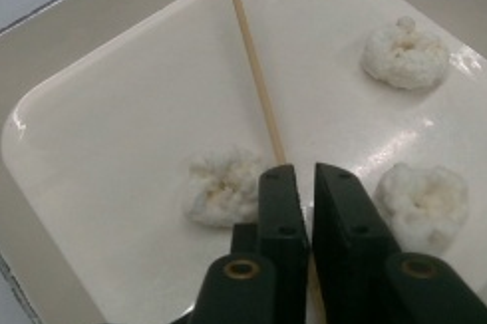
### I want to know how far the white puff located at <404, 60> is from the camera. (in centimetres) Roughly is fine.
~12 cm

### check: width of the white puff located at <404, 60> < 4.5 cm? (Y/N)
Y

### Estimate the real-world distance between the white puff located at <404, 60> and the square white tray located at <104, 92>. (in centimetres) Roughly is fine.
~9 cm

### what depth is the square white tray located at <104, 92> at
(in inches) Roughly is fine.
~5 in

